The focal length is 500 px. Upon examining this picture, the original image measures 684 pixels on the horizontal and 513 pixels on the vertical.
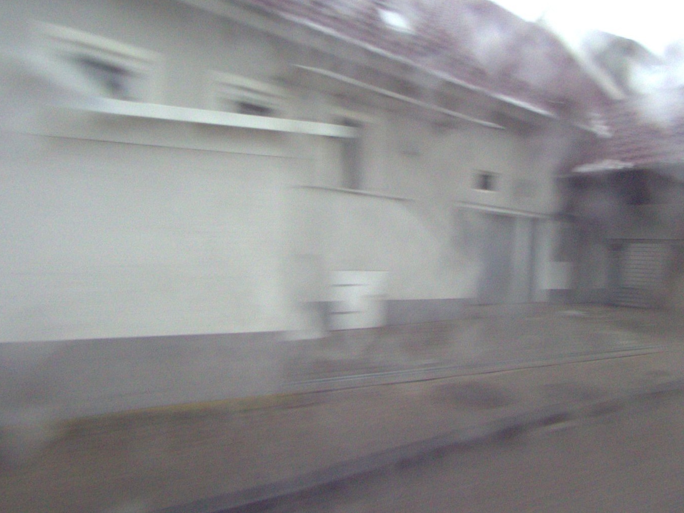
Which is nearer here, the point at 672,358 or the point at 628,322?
the point at 672,358

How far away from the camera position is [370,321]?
8.10m

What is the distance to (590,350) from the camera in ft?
22.2

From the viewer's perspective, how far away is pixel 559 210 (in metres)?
13.3

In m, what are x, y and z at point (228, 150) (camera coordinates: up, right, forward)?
(0.89, -0.98, 4.46)

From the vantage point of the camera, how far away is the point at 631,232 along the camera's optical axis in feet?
43.7

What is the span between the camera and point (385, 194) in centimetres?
826

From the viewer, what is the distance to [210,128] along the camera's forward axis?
440 cm

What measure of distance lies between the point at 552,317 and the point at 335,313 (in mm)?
4540

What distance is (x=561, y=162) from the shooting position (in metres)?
12.6

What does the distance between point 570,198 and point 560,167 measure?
149 centimetres

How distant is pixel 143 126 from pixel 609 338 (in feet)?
23.7

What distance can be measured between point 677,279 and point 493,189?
7.06 meters

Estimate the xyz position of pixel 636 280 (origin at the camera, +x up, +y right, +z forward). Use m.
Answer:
(-0.65, 8.27, 13.10)

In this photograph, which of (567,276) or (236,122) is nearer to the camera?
(236,122)

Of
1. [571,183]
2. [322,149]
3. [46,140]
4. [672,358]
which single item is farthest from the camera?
[571,183]

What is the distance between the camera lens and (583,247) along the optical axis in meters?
14.1

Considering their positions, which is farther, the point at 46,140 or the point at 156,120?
the point at 156,120

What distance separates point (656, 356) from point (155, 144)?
6919mm

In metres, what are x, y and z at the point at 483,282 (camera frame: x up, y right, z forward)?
(-0.61, 3.48, 11.84)

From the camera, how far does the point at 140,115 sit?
13.6 feet

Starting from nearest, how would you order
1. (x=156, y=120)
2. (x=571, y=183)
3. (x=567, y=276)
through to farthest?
(x=156, y=120) < (x=571, y=183) < (x=567, y=276)

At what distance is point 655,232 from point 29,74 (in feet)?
46.1
